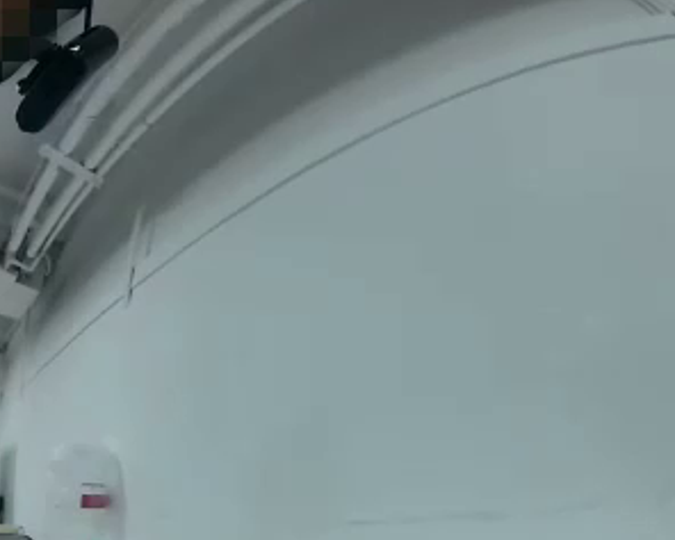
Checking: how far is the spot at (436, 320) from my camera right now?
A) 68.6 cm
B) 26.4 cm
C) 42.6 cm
A)
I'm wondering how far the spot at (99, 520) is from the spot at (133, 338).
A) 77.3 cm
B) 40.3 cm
A)
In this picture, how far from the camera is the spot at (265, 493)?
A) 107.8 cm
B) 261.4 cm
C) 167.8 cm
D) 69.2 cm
D)
